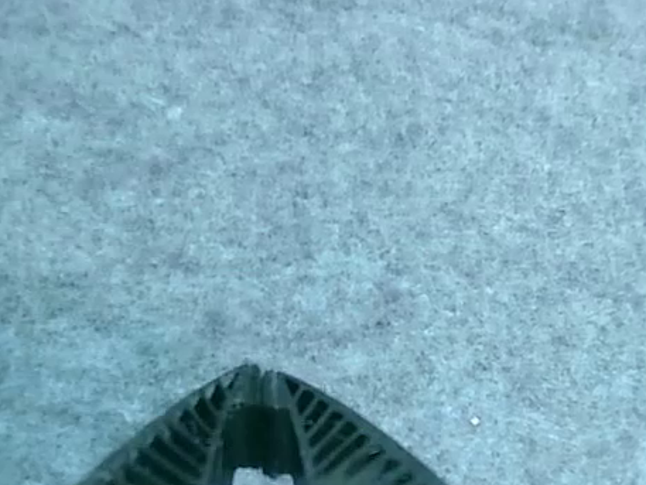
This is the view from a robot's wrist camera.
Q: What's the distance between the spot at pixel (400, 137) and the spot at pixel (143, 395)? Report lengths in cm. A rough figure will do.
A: 10 centimeters
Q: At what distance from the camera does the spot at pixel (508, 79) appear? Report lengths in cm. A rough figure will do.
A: 19 centimeters
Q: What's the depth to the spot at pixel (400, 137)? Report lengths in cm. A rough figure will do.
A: 18 centimeters
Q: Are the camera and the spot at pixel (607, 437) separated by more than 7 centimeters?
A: yes
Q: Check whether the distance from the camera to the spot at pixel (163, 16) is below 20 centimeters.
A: yes
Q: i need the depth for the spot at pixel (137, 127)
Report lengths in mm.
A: 159 millimeters
